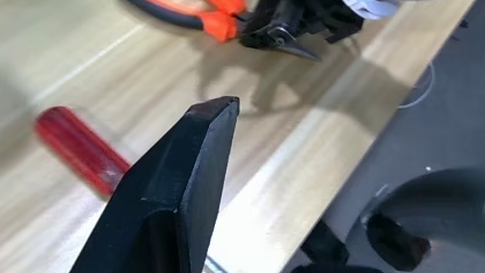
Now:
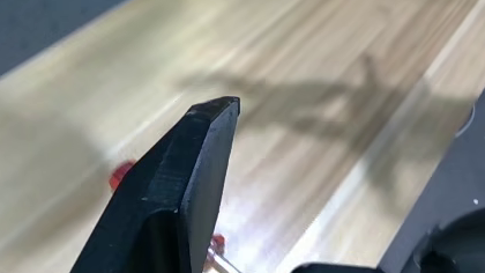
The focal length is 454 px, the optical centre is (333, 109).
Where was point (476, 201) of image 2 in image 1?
[428, 168]
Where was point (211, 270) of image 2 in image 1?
hidden
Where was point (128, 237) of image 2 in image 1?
on the gripper
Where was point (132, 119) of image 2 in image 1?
[63, 63]
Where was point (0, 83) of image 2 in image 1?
out of view
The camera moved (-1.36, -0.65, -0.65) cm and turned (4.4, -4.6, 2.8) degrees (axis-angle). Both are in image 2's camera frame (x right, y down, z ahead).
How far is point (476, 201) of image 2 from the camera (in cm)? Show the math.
Match in image 1: (428, 168)
Lens distortion: small
Without the rotation = (428, 168) rotated by (-4.4, 4.6, -2.8) degrees = (472, 200)
Shift in x = 472 - 476 = -4 px, too small to triangulate
Depth by eye ≈ 105.4 cm
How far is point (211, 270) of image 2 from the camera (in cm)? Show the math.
Match in image 1: hidden, so can't triangulate
Depth by eye ≈ 28.9 cm
